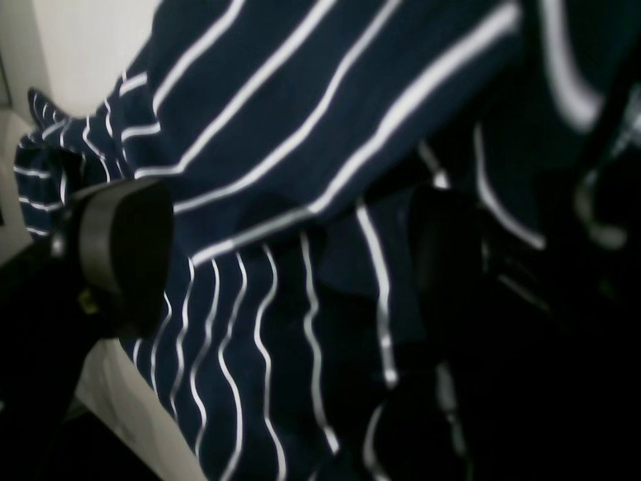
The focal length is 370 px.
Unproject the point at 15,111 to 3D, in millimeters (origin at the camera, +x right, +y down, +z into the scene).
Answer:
(-395, -168, 435)

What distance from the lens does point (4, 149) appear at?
523 mm

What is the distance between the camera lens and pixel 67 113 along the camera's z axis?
0.316 meters

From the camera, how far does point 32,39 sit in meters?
0.338

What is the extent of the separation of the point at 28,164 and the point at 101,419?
36.1 cm

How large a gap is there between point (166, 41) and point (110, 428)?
0.475 m

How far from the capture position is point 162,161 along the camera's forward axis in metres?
0.194

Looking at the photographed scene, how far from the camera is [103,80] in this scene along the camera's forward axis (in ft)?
0.837

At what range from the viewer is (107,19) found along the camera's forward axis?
234mm

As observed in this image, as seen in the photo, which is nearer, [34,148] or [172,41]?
[172,41]

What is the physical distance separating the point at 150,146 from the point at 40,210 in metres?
0.152

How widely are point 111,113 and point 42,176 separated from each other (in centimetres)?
9.7

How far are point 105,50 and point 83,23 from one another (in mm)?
42

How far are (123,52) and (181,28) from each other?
0.093 meters

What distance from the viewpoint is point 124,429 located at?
0.404 metres

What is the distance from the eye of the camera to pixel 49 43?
1.022 feet

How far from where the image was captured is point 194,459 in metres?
0.292

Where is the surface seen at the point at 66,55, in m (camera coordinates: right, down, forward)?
(-0.217, -0.158, 0.293)

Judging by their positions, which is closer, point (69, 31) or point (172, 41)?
point (172, 41)

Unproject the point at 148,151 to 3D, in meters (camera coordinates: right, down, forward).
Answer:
(-0.097, -0.050, 0.199)
